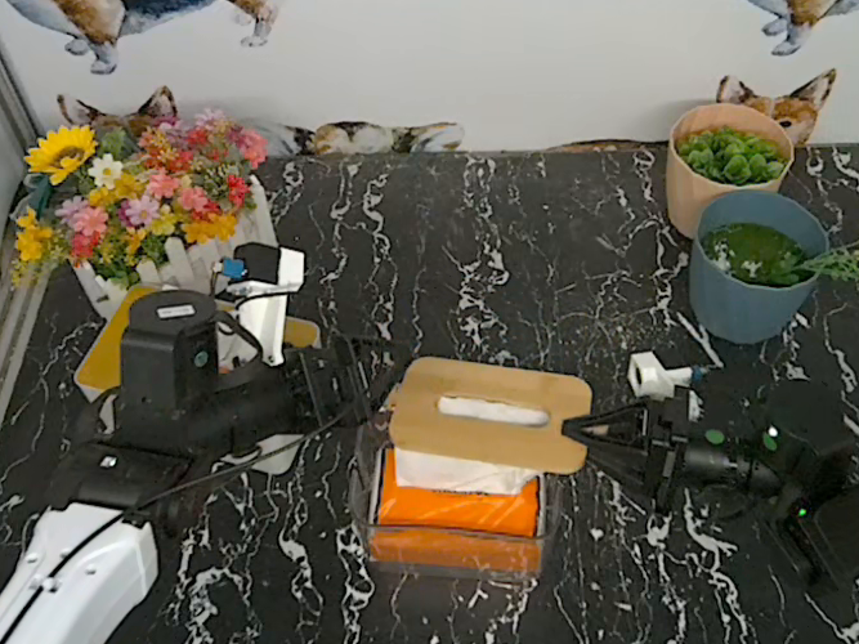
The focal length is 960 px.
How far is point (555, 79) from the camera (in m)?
1.216
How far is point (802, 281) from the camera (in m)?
0.971
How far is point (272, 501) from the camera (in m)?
0.944
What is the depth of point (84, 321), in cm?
108.7
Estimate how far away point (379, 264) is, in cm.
112.9
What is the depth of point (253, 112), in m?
1.205
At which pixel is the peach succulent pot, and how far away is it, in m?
(711, 150), 1.069 m
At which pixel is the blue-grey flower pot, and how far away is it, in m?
(748, 274), 1.031 m
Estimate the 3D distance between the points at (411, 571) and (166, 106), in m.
0.663
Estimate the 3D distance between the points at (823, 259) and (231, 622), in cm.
66.5
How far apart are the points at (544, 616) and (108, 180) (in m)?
0.594
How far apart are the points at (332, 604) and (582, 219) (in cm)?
53.9
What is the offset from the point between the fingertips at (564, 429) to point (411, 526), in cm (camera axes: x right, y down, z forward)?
-13.4, 9.0, 2.0
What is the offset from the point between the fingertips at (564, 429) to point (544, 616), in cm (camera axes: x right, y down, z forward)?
-1.5, 17.7, 3.9
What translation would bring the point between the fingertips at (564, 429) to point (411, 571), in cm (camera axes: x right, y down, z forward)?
-13.6, 14.5, 6.3
